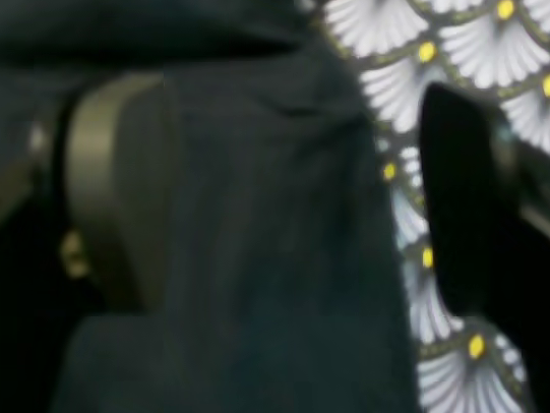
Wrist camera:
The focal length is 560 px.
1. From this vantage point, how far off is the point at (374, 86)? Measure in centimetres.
About 17.4 centimetres from the camera.
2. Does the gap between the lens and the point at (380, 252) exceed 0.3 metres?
no
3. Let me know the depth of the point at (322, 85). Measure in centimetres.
Looks like 17.8 centimetres.
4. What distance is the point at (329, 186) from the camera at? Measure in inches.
Depth: 6.8 inches.
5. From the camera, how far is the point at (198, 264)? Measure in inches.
Somewhere near 7.1 inches.
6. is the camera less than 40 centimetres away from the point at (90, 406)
yes
